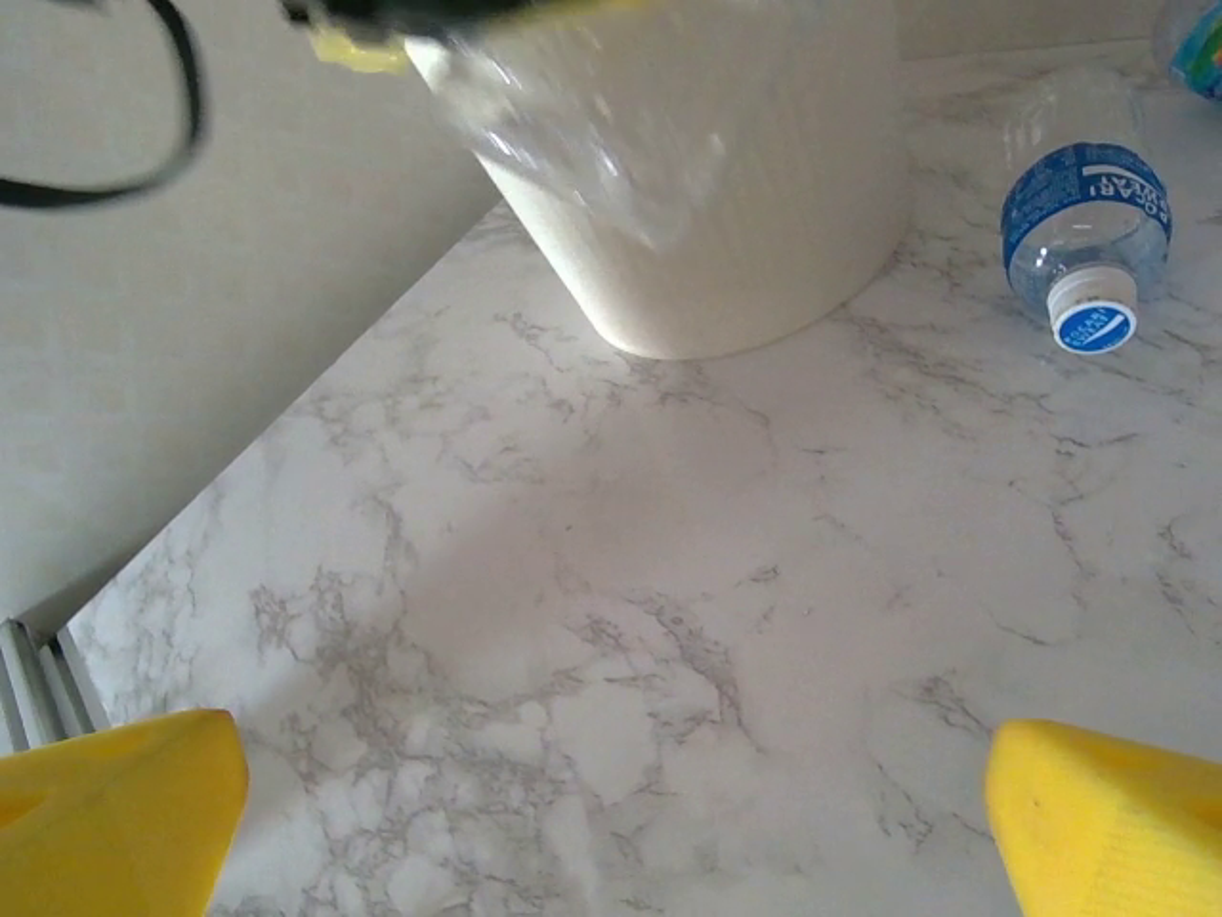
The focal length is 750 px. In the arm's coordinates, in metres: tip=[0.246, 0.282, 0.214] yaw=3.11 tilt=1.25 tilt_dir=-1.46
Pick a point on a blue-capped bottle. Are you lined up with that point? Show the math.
Blue-capped bottle: at (1083, 211)
Where the gripper would land if lowered vertically: below the image
Gap right in the image ≈ 0.155 m
Gap up in the image ≈ 0.253 m
Image right, in the arm's axes = (cos(yaw), sin(yaw)) = (cos(3.11), sin(3.11)) = (-1.000, 0.032)
Image up, in the arm's axes = (-sin(yaw), cos(yaw)) = (-0.032, -1.000)
Move = gap right × image right + gap up × image up = 0.155 × (-1.000, 0.032) + 0.253 × (-0.032, -1.000) = (-0.163, -0.248) m
New position = tip + move = (0.246, 0.282) + (-0.163, -0.248) = (0.083, 0.034) m
Length of the move = √((-0.163)² + (-0.248)²) = 0.297 m
Lined up (within 0.02 m)? 0.297 ≥ 0.02, so no
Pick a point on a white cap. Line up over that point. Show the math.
White cap: at (1093, 304)
Where the gripper would land if lowered vertically: below the image
Gap right in the image ≈ 0.143 m
Gap up in the image ≈ 0.214 m
Image right, in the arm's axes = (cos(yaw), sin(yaw)) = (cos(3.11), sin(3.11)) = (-1.000, 0.032)
Image up, in the arm's axes = (-sin(yaw), cos(yaw)) = (-0.032, -1.000)
Move = gap right × image right + gap up × image up = 0.143 × (-1.000, 0.032) + 0.214 × (-0.032, -1.000) = (-0.150, -0.209) m
New position = tip + move = (0.246, 0.282) + (-0.150, -0.209) = (0.096, 0.073) m
Length of the move = √((-0.150)² + (-0.209)²) = 0.257 m
Lined up before moving (within 0.02 m)? 0.257 ≥ 0.02, so no
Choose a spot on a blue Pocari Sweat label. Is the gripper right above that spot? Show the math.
Blue Pocari Sweat label: at (1083, 172)
Where the gripper would land if lowered vertically: below the image
Gap right in the image ≈ 0.163 m
Gap up in the image ≈ 0.270 m
Image right, in the arm's axes = (cos(yaw), sin(yaw)) = (cos(3.11), sin(3.11)) = (-1.000, 0.032)
Image up, in the arm's axes = (-sin(yaw), cos(yaw)) = (-0.032, -1.000)
Move = gap right × image right + gap up × image up = 0.163 × (-1.000, 0.032) + 0.270 × (-0.032, -1.000) = (-0.172, -0.265) m
New position = tip + move = (0.246, 0.282) + (-0.172, -0.265) = (0.074, 0.017) m
Length of the move = √((-0.172)² + (-0.265)²) = 0.316 m
Lined up (within 0.02 m)? 0.316 ≥ 0.02, so no
